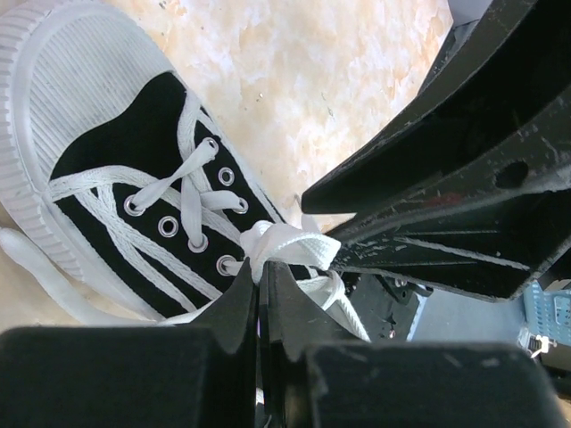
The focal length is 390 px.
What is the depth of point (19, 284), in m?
0.169
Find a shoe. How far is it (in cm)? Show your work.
Pixel: (129, 192)
Endpoints: (0, 239), (194, 93)
Apparent span = sqrt((194 - 0)^2 + (239 - 93)^2) = 243 px
True span ≈ 10.4 cm
Depth = focal length * true span / apparent span = 390 * 10.4 / 243 = 16.7 cm
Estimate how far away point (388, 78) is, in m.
0.380
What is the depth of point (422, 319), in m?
0.437
